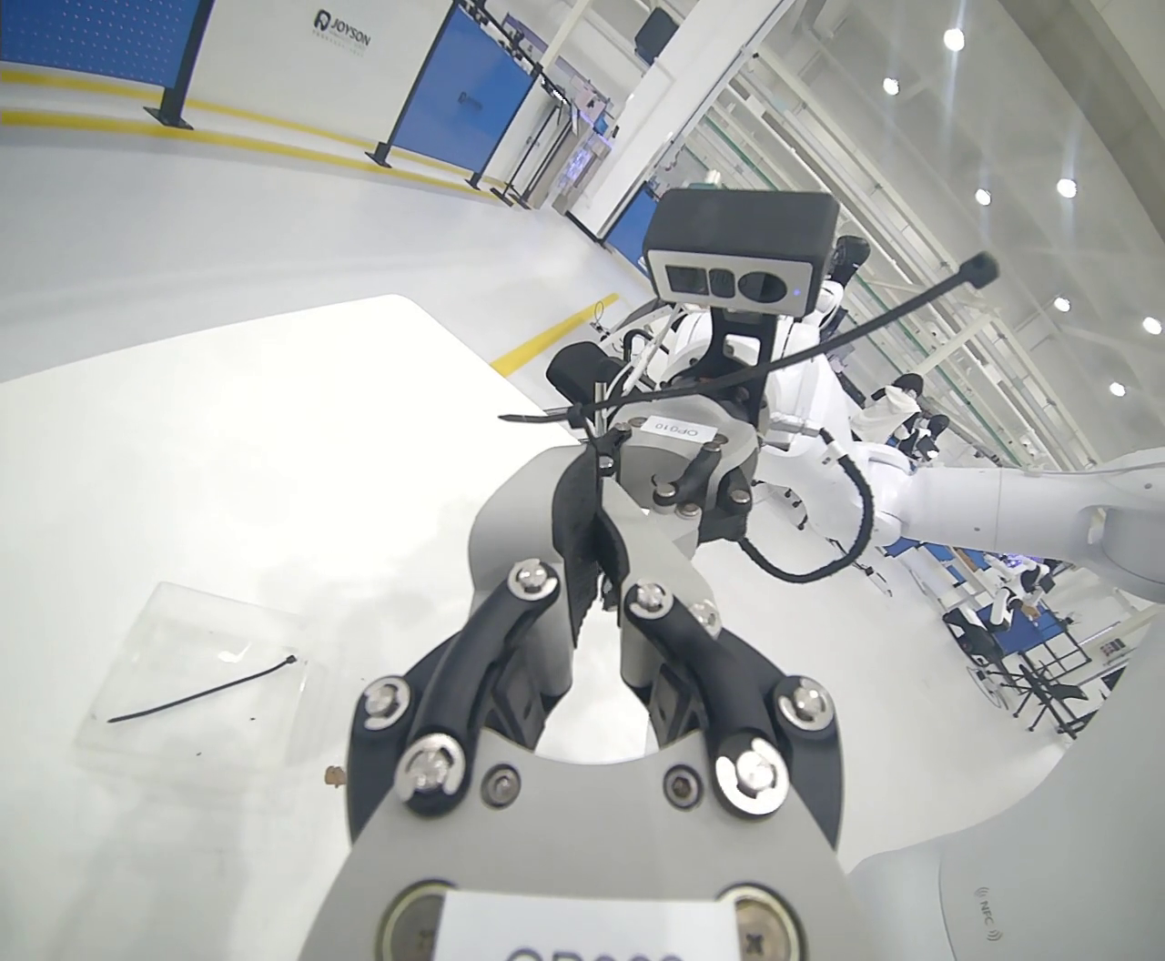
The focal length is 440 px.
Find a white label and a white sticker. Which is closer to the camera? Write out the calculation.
White label: pixel (657, 425), depth ~ 21.1 cm
White sticker: pixel (479, 925), depth ~ 4.5 cm
Comparison: 4.5 < 21.1
Closer to the camera: white sticker
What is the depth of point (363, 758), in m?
0.064
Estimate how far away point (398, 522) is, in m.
0.414
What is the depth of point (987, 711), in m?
3.354
